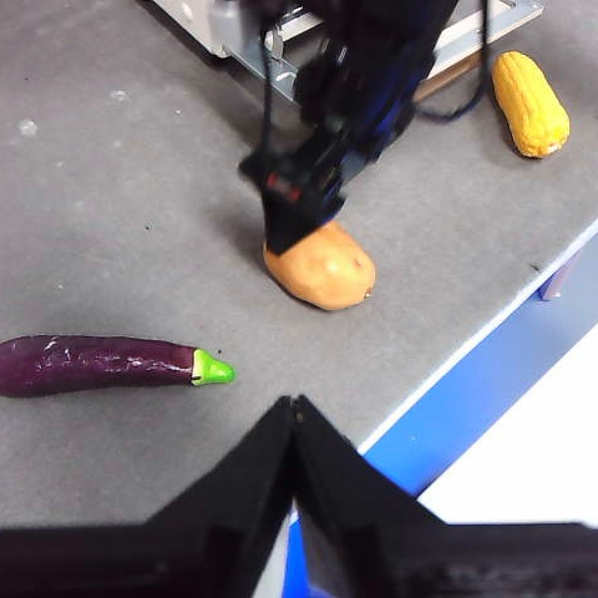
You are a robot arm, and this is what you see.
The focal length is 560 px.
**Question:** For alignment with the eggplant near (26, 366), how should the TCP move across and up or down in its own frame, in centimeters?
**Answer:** 17.7 cm left and 10.3 cm down

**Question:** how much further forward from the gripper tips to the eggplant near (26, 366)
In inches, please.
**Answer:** 9.2 in

